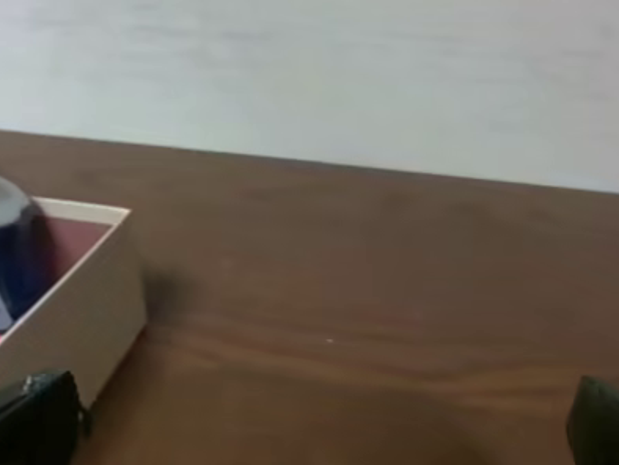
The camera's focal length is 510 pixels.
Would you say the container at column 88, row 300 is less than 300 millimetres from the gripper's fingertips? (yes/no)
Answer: Yes
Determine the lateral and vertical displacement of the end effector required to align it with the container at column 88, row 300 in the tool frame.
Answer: 126 millimetres left; 80 millimetres down
